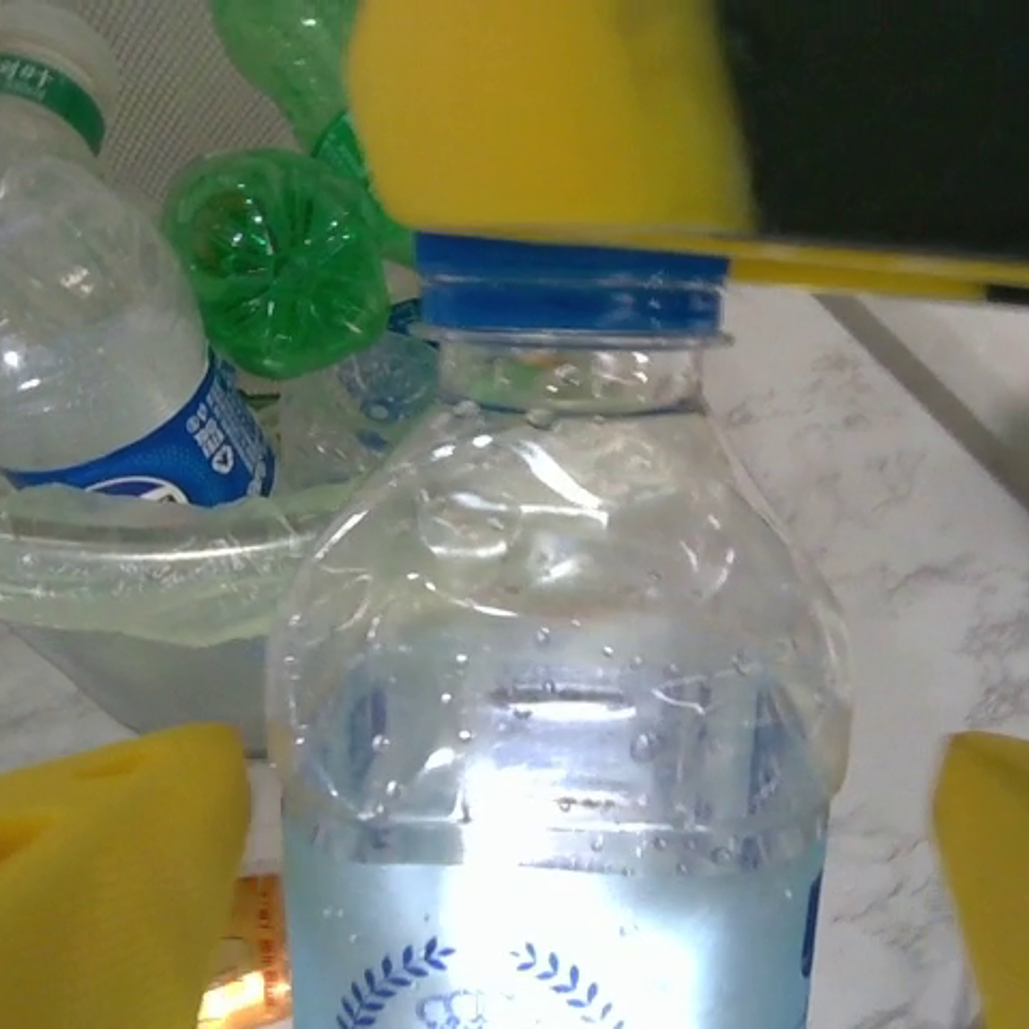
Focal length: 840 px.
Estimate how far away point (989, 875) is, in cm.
8.3
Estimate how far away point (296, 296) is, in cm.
22.3
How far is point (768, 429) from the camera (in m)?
0.61
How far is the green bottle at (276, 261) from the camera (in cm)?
21.9
